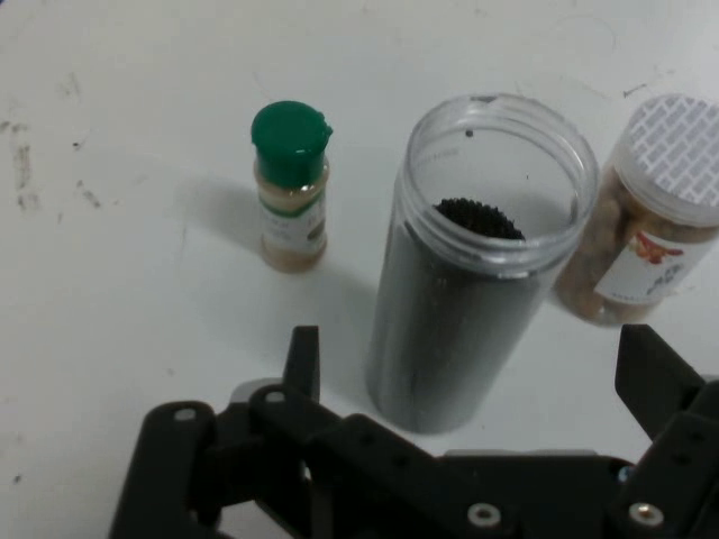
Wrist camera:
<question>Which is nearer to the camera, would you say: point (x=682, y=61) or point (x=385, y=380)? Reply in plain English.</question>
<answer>Closer: point (x=385, y=380)</answer>
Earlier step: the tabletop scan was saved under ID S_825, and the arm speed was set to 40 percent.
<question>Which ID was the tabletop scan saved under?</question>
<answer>S_825</answer>
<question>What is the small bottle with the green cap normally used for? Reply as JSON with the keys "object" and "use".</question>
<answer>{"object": "small green-capped bottle", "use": "storing and sprinkling seasoning"}</answer>
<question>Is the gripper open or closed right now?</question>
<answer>Open.</answer>
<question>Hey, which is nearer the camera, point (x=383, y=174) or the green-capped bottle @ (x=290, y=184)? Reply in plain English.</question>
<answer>The green-capped bottle @ (x=290, y=184) is closest.</answer>
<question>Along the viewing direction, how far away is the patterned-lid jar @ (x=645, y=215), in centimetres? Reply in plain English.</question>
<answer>That's 30.6 cm.</answer>
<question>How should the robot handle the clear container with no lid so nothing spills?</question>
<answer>Keep it upright and move slowly.</answer>
